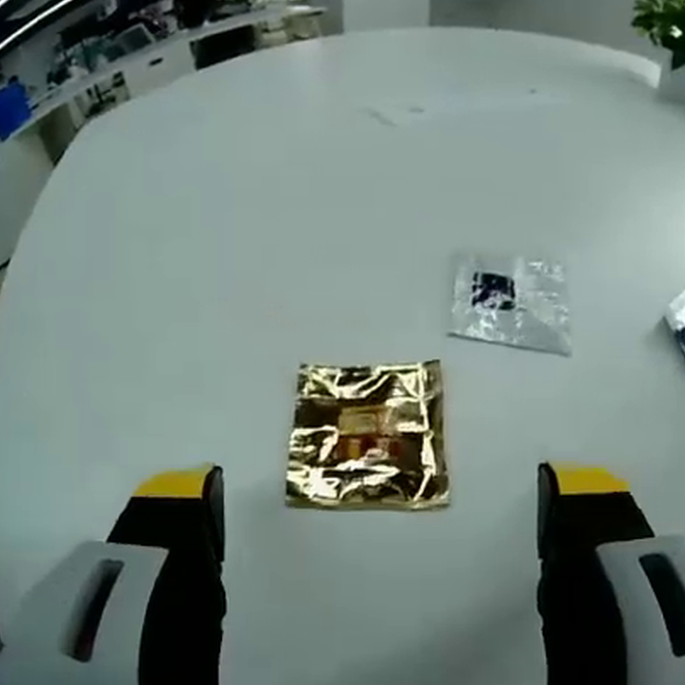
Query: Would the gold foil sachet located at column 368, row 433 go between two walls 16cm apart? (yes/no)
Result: Yes.
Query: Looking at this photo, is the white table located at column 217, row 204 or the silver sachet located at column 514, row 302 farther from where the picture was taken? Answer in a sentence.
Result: It's the white table.
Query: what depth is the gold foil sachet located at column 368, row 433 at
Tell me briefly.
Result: Roughly 14.1cm from the viewpoint.
